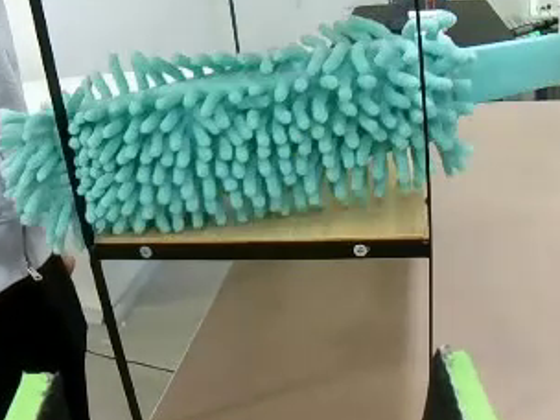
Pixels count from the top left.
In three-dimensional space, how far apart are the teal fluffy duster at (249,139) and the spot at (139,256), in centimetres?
10.1
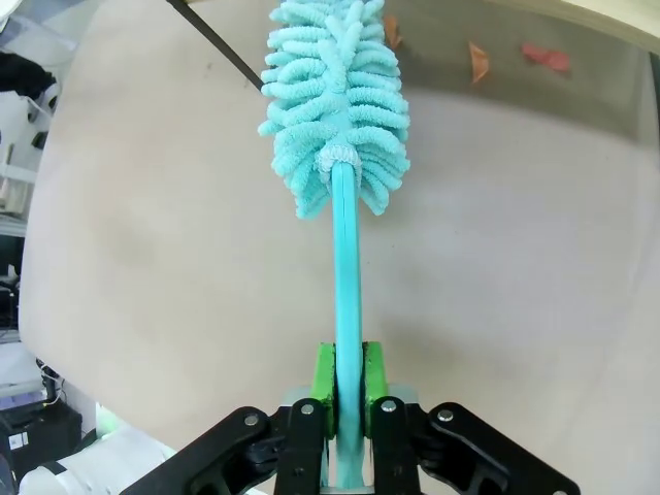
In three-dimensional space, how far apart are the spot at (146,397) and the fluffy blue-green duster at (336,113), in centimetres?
38.0
